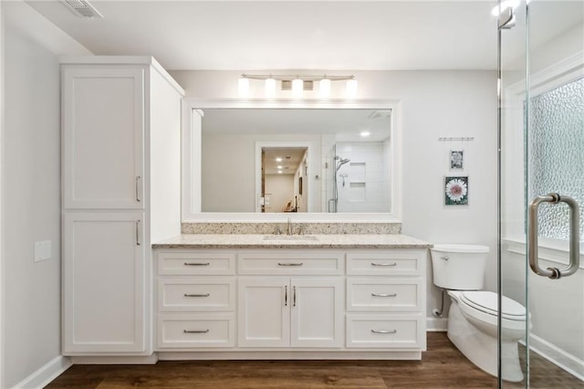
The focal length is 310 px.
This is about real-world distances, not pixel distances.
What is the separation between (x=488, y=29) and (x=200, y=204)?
8.50ft

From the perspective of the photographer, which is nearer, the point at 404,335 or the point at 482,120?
the point at 404,335

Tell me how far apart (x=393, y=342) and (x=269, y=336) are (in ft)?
2.88

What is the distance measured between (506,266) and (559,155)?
19.4 inches

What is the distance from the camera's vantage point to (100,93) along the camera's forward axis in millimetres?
2061

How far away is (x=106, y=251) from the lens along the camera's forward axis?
207 centimetres

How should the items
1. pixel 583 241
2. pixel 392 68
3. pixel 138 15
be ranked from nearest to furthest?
pixel 583 241 → pixel 138 15 → pixel 392 68

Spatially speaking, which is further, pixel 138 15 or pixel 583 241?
pixel 138 15

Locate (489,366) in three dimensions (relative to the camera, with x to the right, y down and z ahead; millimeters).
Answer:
(1351, 1176, 2092)

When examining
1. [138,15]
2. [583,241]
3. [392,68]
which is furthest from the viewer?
[392,68]

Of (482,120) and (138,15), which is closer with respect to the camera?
(138,15)

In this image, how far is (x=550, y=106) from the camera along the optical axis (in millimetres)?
1237

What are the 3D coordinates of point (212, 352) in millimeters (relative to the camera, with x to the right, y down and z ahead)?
(-579, 1141, 2219)

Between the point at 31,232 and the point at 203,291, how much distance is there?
3.61 ft

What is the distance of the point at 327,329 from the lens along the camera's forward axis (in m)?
2.17

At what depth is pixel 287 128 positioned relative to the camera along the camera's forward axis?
2.79m

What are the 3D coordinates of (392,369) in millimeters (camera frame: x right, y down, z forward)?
(700, 1214, 2125)

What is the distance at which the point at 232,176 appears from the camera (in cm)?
280

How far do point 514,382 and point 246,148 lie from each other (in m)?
2.36

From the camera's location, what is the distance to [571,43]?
3.76ft

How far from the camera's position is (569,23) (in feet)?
3.84

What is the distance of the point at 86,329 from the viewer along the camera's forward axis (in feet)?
6.78

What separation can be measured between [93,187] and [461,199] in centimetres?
294
